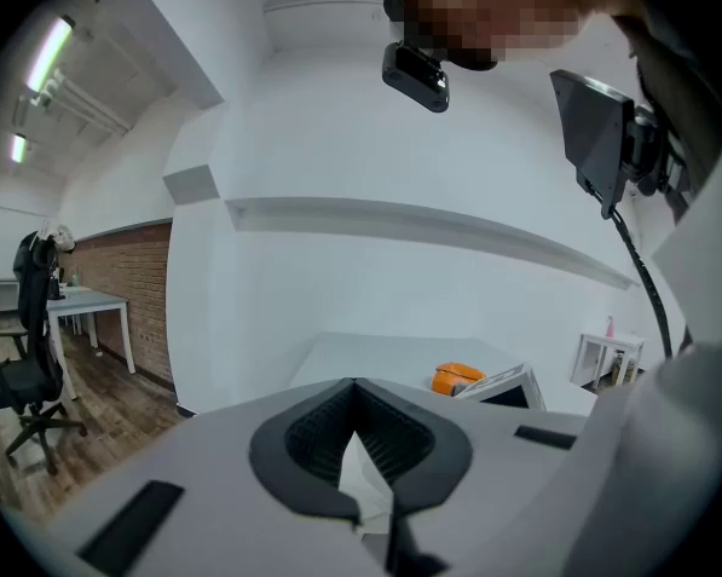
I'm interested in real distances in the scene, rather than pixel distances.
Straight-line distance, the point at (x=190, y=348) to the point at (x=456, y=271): 176.6 cm.
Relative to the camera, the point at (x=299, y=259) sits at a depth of 105.1 cm.
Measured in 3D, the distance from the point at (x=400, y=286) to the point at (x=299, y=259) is 63.3 cm.
